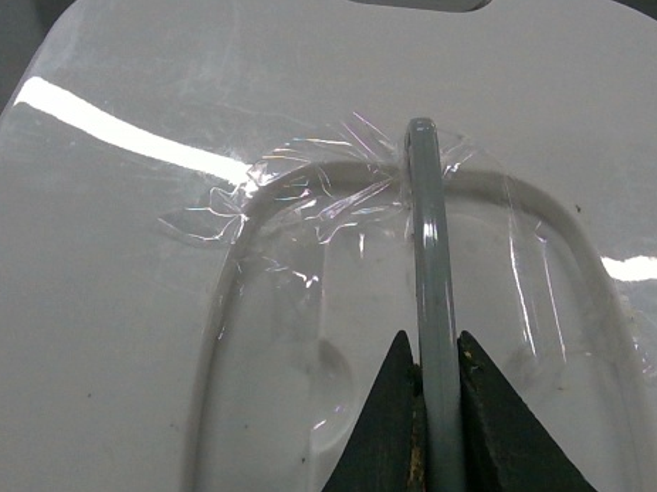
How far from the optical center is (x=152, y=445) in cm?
11.8

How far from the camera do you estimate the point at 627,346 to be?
0.419 ft

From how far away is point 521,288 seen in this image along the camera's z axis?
13.8 cm

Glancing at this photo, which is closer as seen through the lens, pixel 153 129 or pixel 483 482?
pixel 483 482

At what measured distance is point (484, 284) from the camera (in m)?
0.14

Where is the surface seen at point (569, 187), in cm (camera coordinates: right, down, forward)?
(6.7, -1.6, 15.5)

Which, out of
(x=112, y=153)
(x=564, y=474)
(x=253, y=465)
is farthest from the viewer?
(x=112, y=153)

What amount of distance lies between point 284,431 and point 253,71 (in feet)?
0.36

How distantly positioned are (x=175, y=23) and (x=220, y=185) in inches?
2.94

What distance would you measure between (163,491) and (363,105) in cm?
11.3

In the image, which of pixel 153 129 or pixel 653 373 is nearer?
pixel 653 373

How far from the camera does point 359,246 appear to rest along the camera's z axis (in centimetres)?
14.4

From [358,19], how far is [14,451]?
0.16m

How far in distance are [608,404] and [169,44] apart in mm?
164

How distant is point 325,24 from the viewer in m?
0.19

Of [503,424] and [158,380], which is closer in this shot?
[503,424]

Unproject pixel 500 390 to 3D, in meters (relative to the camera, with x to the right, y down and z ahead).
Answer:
(0.024, 0.021, 0.080)

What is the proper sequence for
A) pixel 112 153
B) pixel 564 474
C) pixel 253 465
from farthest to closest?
pixel 112 153
pixel 253 465
pixel 564 474

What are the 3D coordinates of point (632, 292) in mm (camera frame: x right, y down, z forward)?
(75, 12, 135)

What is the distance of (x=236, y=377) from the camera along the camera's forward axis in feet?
0.42

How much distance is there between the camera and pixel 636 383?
0.12 meters

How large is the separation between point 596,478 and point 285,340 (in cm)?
7.1

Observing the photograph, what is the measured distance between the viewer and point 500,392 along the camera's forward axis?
0.08 meters
